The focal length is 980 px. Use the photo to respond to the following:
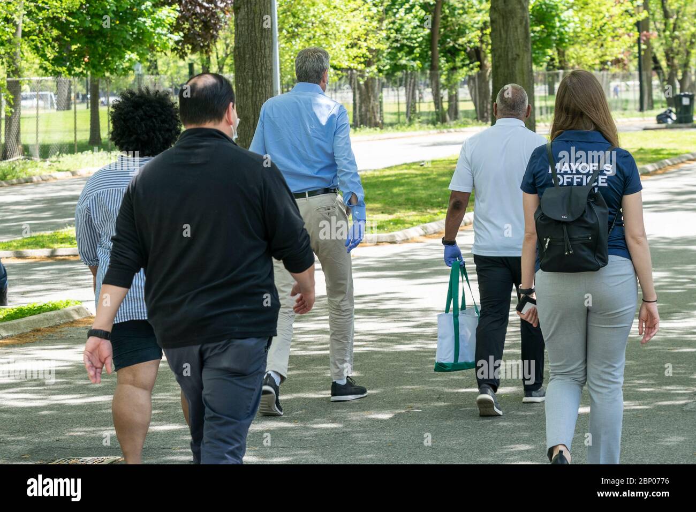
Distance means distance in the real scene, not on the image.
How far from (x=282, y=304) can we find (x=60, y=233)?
9670 millimetres

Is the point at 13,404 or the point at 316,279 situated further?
the point at 316,279

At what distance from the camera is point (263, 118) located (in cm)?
652

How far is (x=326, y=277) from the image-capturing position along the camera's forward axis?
21.4 feet

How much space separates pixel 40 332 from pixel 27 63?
971 inches

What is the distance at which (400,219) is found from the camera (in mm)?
15711

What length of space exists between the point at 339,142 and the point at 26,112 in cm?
2709

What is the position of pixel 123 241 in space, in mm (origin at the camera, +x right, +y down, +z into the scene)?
(-869, -57, 3809)

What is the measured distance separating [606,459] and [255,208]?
79.5 inches

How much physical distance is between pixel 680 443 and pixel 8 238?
12611 mm

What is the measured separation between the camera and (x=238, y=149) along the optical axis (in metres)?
3.72

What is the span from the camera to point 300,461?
5188mm

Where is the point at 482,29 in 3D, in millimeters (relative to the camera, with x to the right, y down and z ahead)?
(6576, -11117, 48125)

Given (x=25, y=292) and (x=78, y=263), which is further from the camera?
(x=78, y=263)

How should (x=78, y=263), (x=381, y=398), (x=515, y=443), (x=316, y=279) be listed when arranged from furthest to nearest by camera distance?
(x=78, y=263)
(x=316, y=279)
(x=381, y=398)
(x=515, y=443)

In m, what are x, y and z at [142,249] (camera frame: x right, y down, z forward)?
(-0.80, -0.03, 3.84)

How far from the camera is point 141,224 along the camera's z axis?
12.3ft

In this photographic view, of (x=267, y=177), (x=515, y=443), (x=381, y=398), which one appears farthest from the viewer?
(x=381, y=398)

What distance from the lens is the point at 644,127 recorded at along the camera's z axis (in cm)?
3959

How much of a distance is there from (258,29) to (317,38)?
99.3 feet

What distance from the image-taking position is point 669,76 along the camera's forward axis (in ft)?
212
